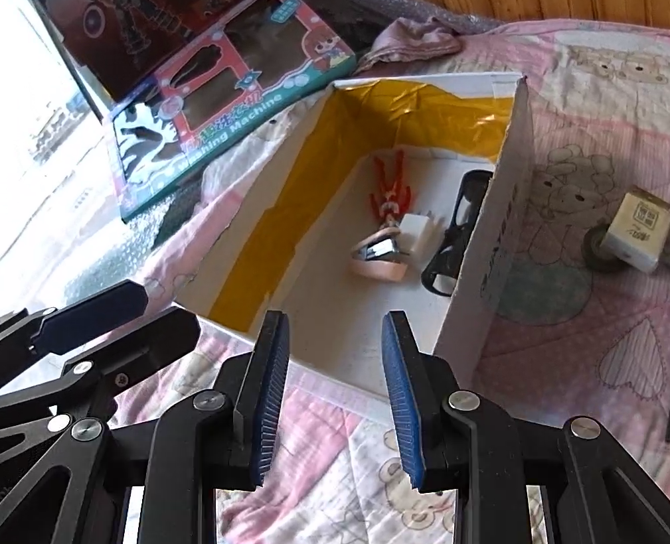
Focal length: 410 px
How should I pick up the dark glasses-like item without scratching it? Gently, by its edges or frame
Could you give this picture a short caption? Robot grippers poised over an open box
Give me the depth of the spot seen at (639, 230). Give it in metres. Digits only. 0.277
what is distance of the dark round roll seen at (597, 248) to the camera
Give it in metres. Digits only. 0.314
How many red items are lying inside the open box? One
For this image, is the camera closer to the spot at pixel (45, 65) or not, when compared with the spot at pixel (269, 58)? no
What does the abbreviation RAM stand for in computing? Random access memory
